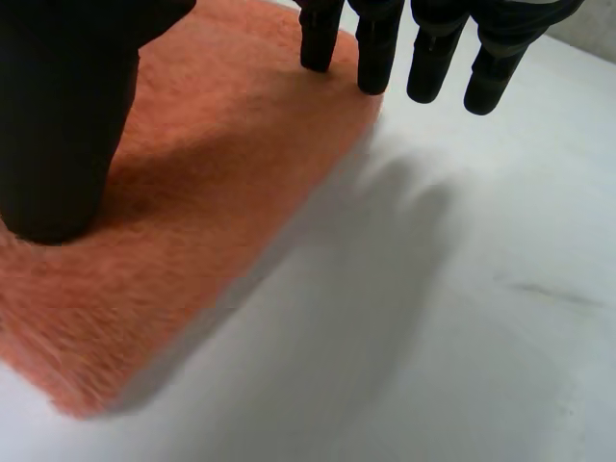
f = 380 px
In this picture, how far from the camera is the point at (x=458, y=300)?
A. 152 mm
B. 301 mm
=> A. 152 mm
Depth order question: does the point at (x=341, y=397) come after the point at (x=320, y=224) going away from the camera?
A. Yes
B. No
=> B. No
From this vantage point, how far off is the point at (x=385, y=244)?
A. 165 mm
B. 81 mm
=> A. 165 mm
Let me know whether the point at (x=390, y=320) is farther from the camera than 300 mm.
A. Yes
B. No
=> B. No
What depth would a depth sensor at the camera report for the point at (x=551, y=390)?
A. 233 mm
B. 132 mm
=> B. 132 mm
